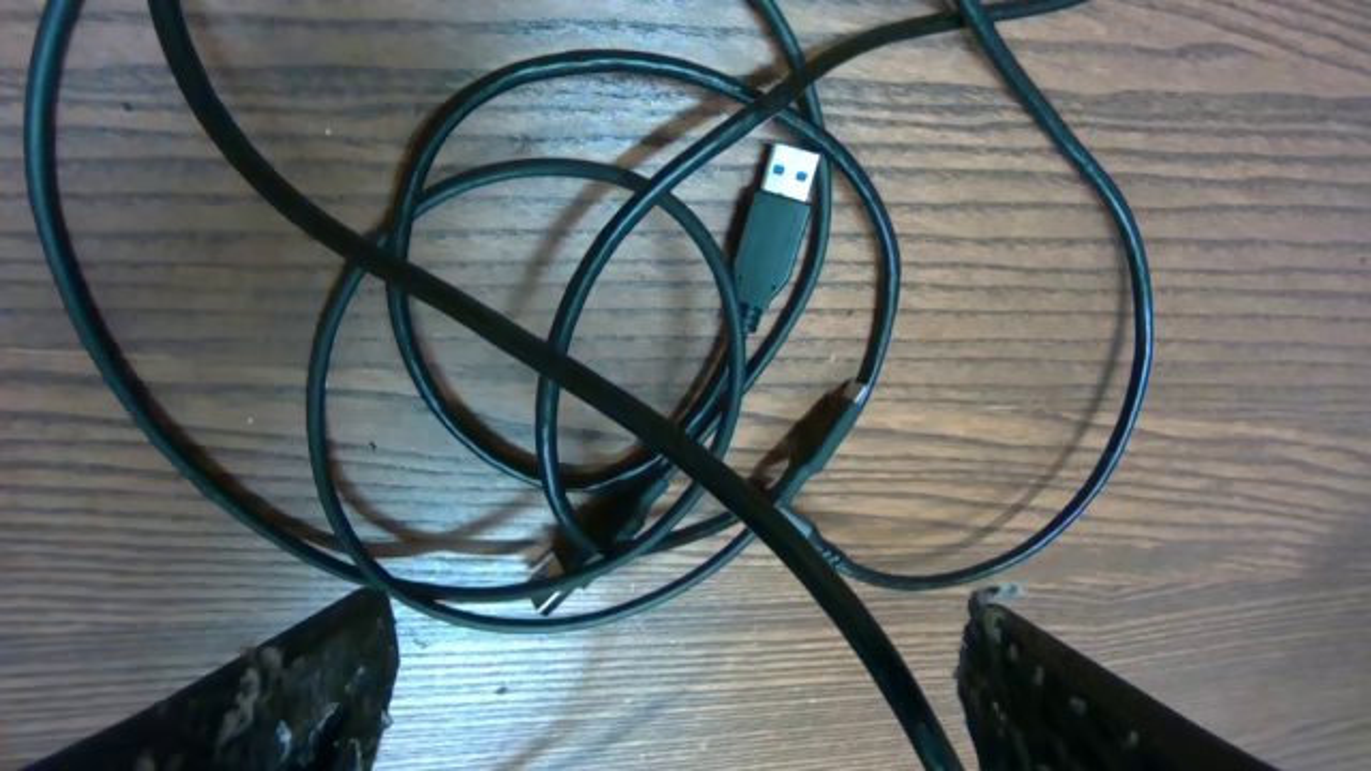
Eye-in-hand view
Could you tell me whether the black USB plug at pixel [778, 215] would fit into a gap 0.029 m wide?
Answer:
Yes
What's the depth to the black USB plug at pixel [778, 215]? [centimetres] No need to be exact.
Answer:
About 18 cm
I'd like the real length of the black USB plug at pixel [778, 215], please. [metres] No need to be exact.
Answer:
About 0.05 m
